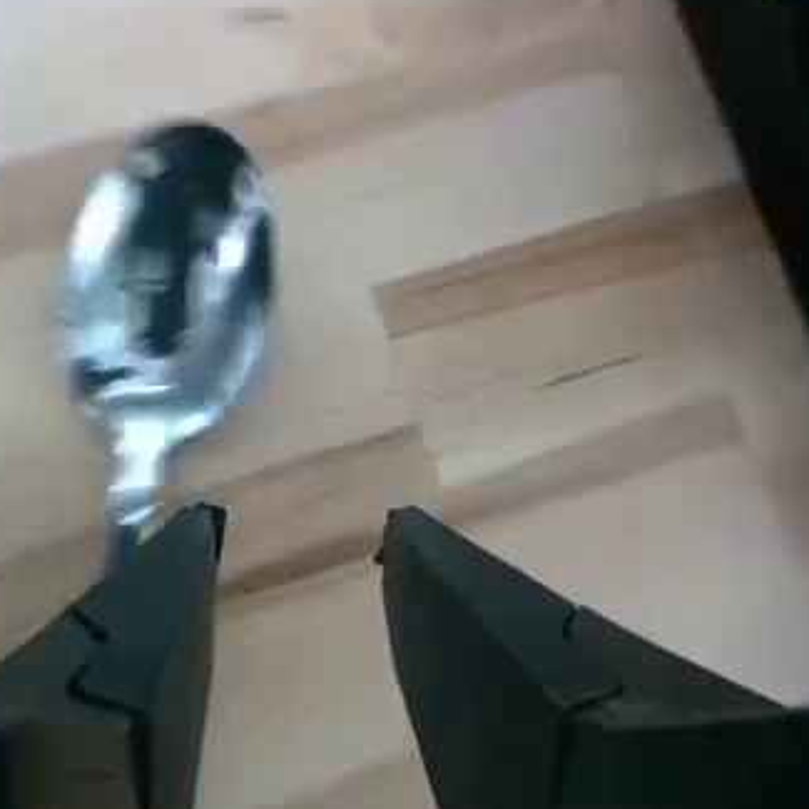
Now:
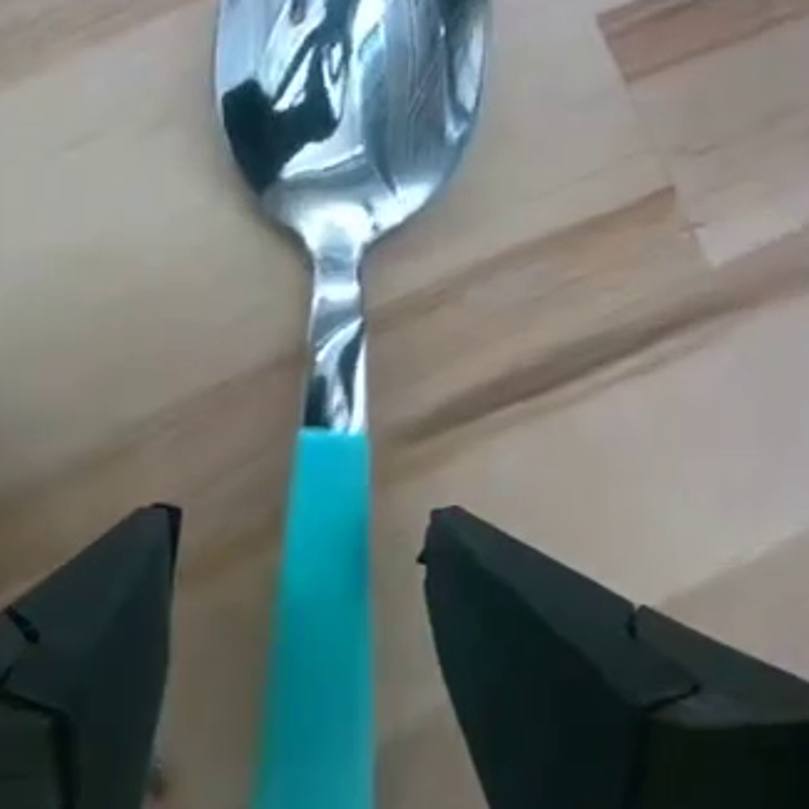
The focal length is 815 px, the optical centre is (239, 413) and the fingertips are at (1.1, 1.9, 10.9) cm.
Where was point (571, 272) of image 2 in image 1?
[329, 484]
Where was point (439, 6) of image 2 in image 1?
[249, 268]
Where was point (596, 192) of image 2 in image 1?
[354, 423]
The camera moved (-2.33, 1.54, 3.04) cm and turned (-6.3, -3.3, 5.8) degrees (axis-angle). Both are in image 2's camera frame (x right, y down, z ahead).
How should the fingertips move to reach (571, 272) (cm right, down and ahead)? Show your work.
In image 1: (329, 484)
Lens distortion: small
With the camera's turn undone = (329, 484) rotated by (6.3, 3.3, -5.8) degrees = (379, 383)
Parallax in x = 379 - 571 = -192 px
Pixels from centre = 379 - 239 = 140 px
Depth = (focal length * move right - pixels from centre * move ahead) / parallax = (815 * (-2.33) - 140 * 3.04) / (-192) = (-1898.95 - 425.6) / (-192) = -2324.55 / (-192) = 12.1 cm
Right of the camera = (x - centre x) * depth / focal length = (571 - 239) * 12.1 / 815 = 4.9 cm
Down from the camera = (y - centre y) * depth / focal length = (272 - 413) * 12.1 / 815 = -2.1 cm
Offset = (right, down, depth) - fingertips = (4.9, -2.1, 12.1) - (1.1, 1.9, 10.9) = (3.8, -4.0, 1.2) cm
Between the fingers? no
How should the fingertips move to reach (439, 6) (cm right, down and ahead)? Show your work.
In image 1: (249, 268)
Lens distortion: small
With the camera's turn undone = (249, 268) rotated by (6.3, 3.3, -5.8) degrees = (277, 170)
Parallax in y = 170 - 6 = 164 px
Pixels from centre = 170 - 413 = -243 px
Depth = (focal length * move down - pixels from centre * move ahead) / parallax = (815 * 1.54 - (-243) * 3.04) / 164 = (1255.1 - (-738.72)) / 164 = 1993.82 / 164 = 12.2 cm
Right of the camera = (x - centre x) * depth / focal length = (439 - 239) * 12.2 / 815 = 3.0 cm
Down from the camera = (y - centre y) * depth / focal length = (6 - 413) * 12.2 / 815 = -6.1 cm
Offset = (right, down, depth) - fingertips = (3.0, -6.1, 12.2) - (1.1, 1.9, 10.9) = (1.9, -8.0, 1.3) cm
Between the fingers? no
